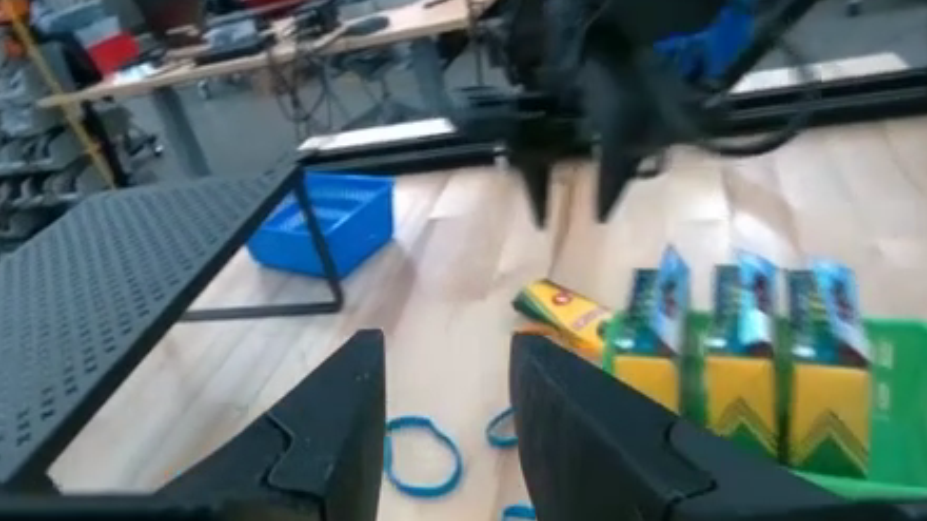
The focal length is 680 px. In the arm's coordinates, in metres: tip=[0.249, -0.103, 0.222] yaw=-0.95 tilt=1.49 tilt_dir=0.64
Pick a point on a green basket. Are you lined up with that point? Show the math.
Green basket: at (923, 452)
Spot straight below the gripper: below the picture
Gap right in the picture ≈ 0.180 m
Gap up in the picture ≈ 0.135 m
Picture right, in the arm's axes = (cos(yaw), sin(yaw)) = (cos(-0.95), sin(-0.95)) = (0.582, -0.813)
Picture up, in the arm's axes = (-sin(yaw), cos(yaw)) = (0.813, 0.582)
Move = gap right × picture right + gap up × picture up = 0.180 × (0.582, -0.813) + 0.135 × (0.813, 0.582) = (0.215, -0.068) m
Target = tip + move = (0.249, -0.103) + (0.215, -0.068) = (0.464, -0.171) m
Length of the move = √(0.215² + (-0.068)²) = 0.225 m
Lined up (within 0.02 m)? 0.225 ≥ 0.02, so no
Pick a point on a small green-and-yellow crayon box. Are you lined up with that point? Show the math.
Small green-and-yellow crayon box: at (831, 346)
Spot straight below the gripper: below the picture
Gap right in the picture ≈ 0.144 m
Gap up in the picture ≈ 0.142 m
Picture right, in the arm's axes = (cos(yaw), sin(yaw)) = (cos(-0.95), sin(-0.95)) = (0.582, -0.813)
Picture up, in the arm's axes = (-sin(yaw), cos(yaw)) = (0.813, 0.582)
Move = gap right × picture right + gap up × picture up = 0.144 × (0.582, -0.813) + 0.142 × (0.813, 0.582) = (0.199, -0.034) m
Target = tip + move = (0.249, -0.103) + (0.199, -0.034) = (0.448, -0.137) m
Length of the move = √(0.199² + (-0.034)²) = 0.202 m
Lined up (within 0.02 m)? 0.202 ≥ 0.02, so no
